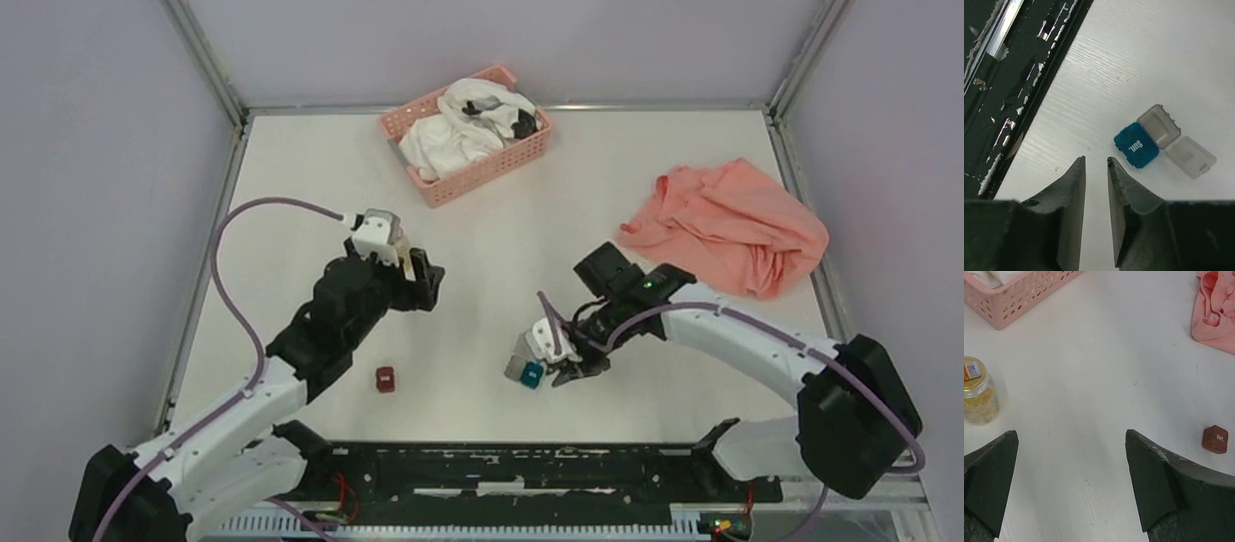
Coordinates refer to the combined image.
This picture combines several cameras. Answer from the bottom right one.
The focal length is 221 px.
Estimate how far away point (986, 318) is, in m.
0.335
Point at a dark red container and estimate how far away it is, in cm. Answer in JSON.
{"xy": [1216, 439], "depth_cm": 33.0}
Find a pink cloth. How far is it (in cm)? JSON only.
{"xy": [1226, 310], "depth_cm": 43.0}
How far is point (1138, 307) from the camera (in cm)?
42.9
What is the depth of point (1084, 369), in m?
0.352
